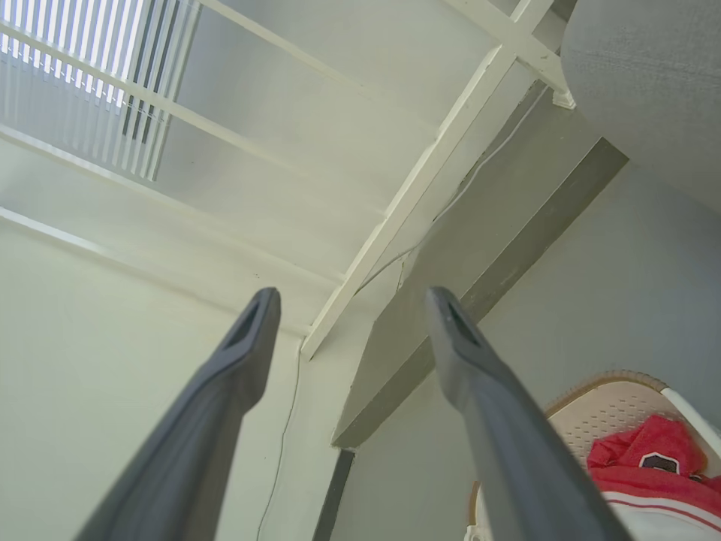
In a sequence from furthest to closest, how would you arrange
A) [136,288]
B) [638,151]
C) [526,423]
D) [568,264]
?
[136,288] → [568,264] → [638,151] → [526,423]

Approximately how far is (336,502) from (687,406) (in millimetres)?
920

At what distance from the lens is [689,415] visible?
289mm

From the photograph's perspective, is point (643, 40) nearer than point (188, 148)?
Yes

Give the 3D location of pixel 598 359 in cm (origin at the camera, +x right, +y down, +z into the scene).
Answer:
(33.5, 12.6, 53.1)

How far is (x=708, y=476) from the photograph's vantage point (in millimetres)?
347

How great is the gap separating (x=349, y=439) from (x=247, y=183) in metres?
0.742

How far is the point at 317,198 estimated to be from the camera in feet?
3.265

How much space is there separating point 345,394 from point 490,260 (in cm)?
56.6

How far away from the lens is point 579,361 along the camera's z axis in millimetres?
556

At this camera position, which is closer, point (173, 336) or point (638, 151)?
point (638, 151)

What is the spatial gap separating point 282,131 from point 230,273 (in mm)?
389

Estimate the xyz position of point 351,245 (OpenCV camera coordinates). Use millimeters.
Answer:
(-25, -73, 1076)

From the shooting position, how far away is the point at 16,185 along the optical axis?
0.776 meters

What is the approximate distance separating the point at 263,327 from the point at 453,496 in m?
0.713

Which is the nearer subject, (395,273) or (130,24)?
(130,24)

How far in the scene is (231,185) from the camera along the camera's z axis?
3.143 ft

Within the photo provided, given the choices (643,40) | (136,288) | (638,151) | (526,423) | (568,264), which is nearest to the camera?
(526,423)

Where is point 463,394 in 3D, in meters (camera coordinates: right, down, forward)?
(0.022, 0.027, 0.081)

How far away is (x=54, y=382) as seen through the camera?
752mm

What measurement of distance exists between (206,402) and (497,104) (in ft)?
3.129

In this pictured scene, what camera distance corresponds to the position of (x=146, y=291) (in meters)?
0.860

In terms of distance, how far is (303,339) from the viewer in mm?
992
